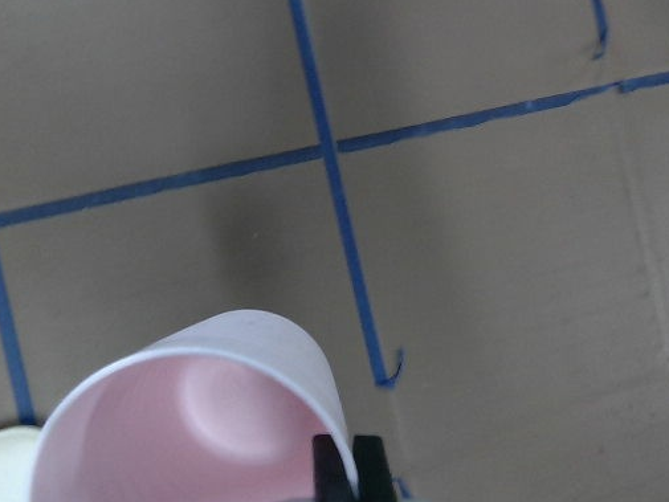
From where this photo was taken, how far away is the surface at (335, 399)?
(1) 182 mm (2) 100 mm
1
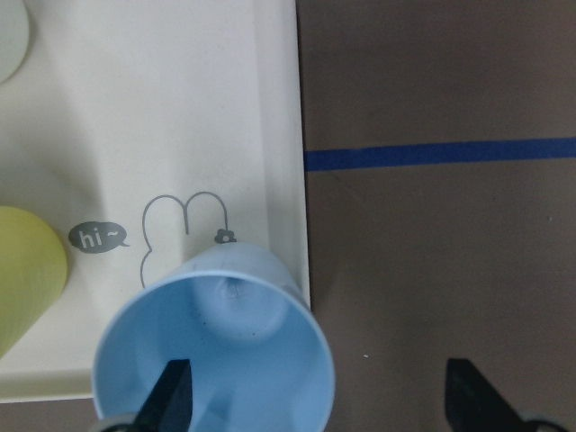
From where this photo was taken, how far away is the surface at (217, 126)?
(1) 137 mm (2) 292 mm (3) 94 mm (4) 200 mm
4
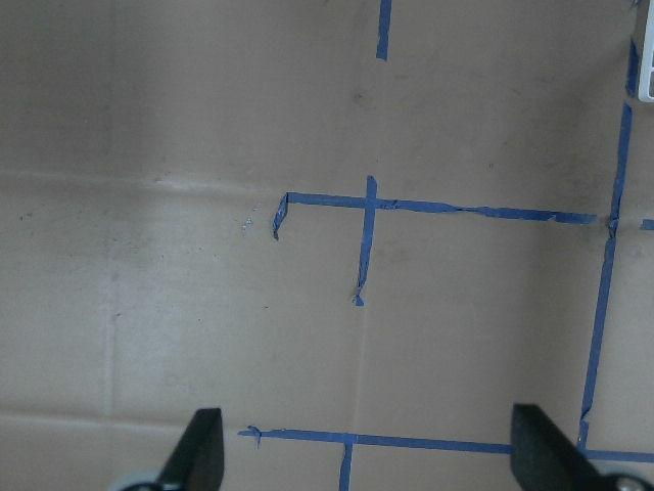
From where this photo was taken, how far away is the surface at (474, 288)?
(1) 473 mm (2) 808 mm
1
